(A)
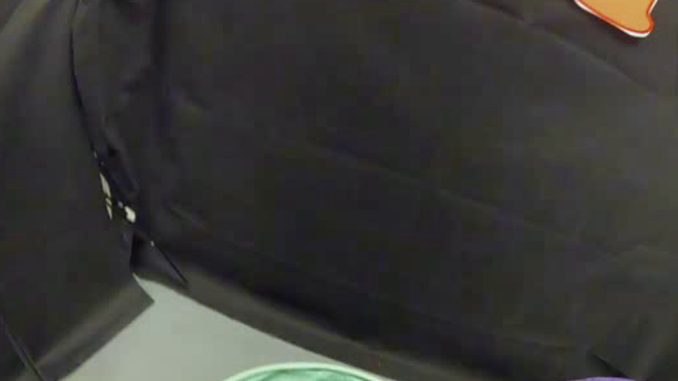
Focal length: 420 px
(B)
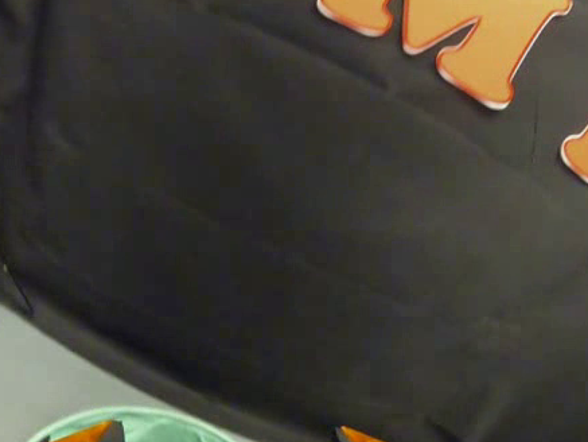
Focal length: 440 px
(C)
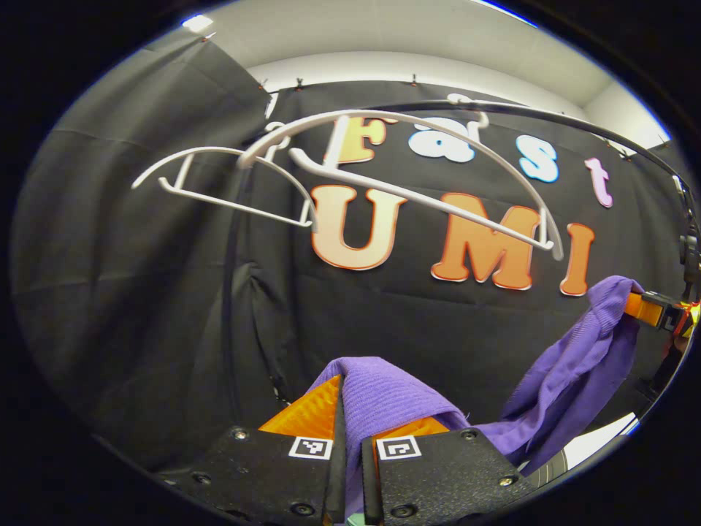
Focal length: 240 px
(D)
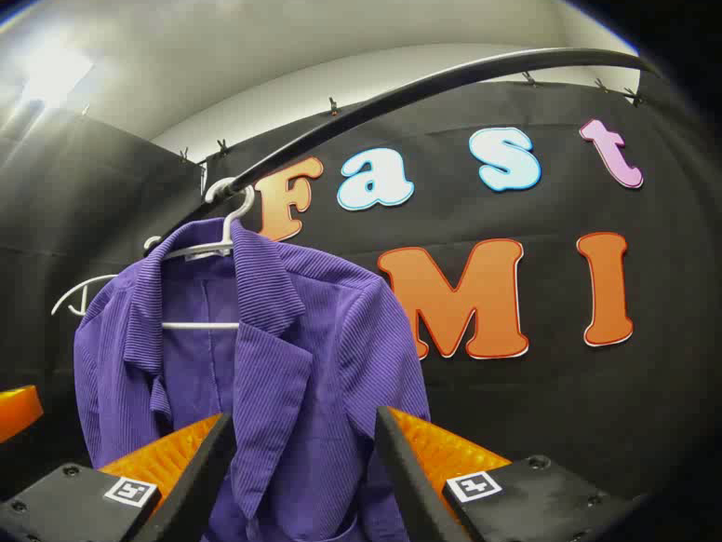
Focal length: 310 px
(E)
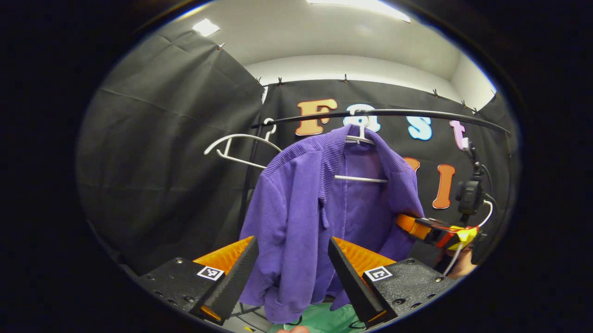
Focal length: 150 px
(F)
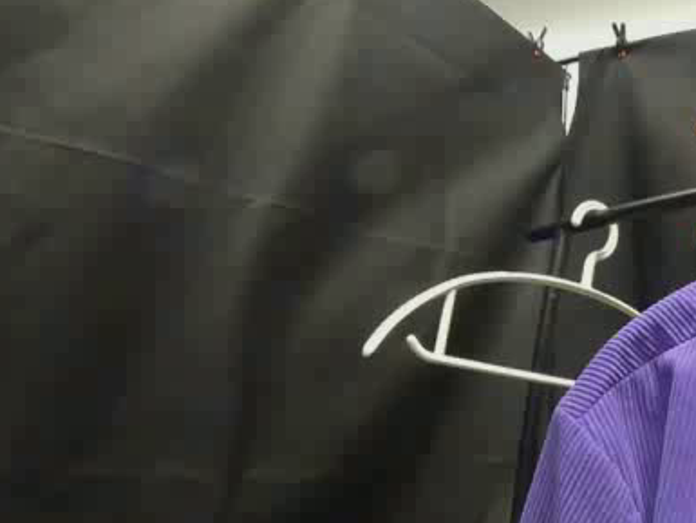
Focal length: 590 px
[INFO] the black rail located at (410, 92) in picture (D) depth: 18.7 cm
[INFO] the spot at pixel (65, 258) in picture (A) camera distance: 76.0 cm
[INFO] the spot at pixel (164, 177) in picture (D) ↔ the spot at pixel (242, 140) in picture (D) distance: 44.8 cm
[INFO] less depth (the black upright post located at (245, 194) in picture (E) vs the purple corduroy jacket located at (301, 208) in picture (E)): The purple corduroy jacket
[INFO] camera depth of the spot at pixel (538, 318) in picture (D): 63.1 cm
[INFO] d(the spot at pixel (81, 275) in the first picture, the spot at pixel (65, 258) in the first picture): 6.8 cm
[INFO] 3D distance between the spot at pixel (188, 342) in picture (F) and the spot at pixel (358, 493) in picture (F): 33.3 cm
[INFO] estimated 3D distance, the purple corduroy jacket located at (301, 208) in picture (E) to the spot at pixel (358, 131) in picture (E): 21.7 cm
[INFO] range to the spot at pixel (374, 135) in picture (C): 71.3 cm
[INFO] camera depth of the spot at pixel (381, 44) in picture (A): 60.0 cm
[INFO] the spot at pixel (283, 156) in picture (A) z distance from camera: 74.1 cm
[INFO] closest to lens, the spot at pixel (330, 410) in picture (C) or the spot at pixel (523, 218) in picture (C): The spot at pixel (330, 410) in picture (C)
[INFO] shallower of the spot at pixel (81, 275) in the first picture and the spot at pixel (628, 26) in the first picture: The spot at pixel (628, 26) in the first picture
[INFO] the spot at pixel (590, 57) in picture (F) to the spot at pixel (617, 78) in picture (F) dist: 16.0 cm
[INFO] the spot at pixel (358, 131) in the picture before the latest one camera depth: 29.0 cm
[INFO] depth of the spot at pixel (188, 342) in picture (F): 69.5 cm
